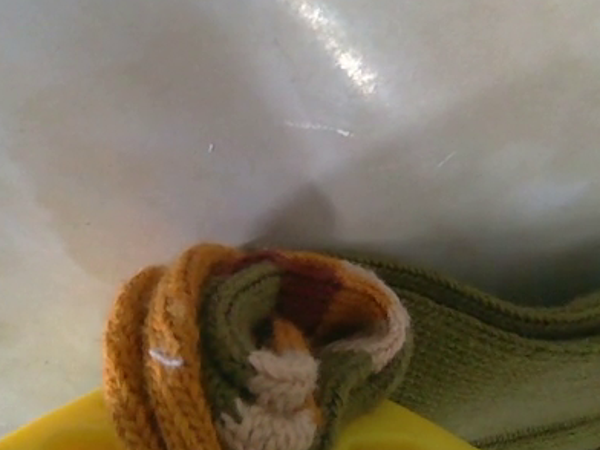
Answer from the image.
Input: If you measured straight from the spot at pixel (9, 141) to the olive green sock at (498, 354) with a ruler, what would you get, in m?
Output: ~0.086 metres
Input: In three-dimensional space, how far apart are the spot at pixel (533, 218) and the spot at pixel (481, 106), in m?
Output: ~0.028 metres
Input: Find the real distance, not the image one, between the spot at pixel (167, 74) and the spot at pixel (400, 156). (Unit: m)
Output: ~0.037 metres
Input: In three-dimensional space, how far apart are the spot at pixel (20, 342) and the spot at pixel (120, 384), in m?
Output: ~0.034 metres
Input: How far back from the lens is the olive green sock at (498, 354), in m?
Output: ~0.109 metres
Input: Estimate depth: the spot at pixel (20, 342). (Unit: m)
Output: ~0.092 metres
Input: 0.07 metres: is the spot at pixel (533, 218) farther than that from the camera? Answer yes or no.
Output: yes
